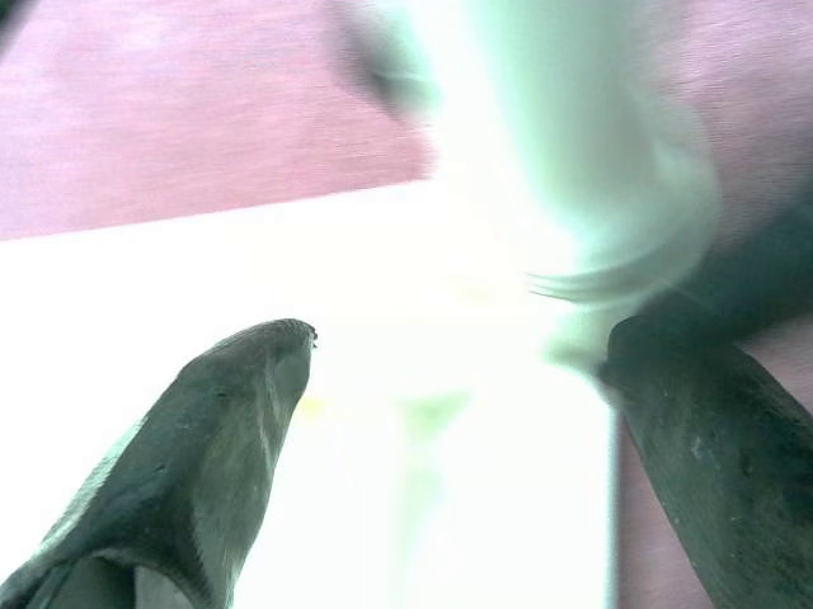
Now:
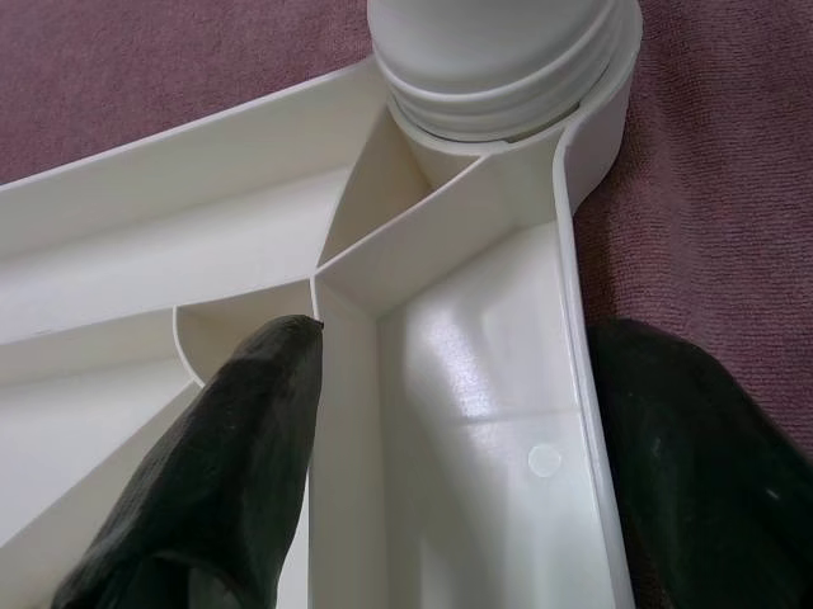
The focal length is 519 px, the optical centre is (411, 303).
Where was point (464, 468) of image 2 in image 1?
out of view
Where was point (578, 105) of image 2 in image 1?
moved
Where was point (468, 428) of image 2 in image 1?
out of view
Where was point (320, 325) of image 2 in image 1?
on the gripper
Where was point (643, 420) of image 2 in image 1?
on the gripper
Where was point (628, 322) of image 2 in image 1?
on the gripper
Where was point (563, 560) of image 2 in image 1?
out of view
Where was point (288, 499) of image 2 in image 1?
on the gripper
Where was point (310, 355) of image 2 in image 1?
on the gripper
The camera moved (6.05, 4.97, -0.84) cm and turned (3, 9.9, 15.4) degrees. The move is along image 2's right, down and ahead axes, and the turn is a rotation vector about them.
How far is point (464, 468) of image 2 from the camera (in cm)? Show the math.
Same point in image 1: out of view, so can't triangulate
Depth ≈ 12.3 cm
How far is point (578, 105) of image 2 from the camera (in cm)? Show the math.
Same point in image 1: it moved, so can't triangulate
Depth ≈ 9.9 cm
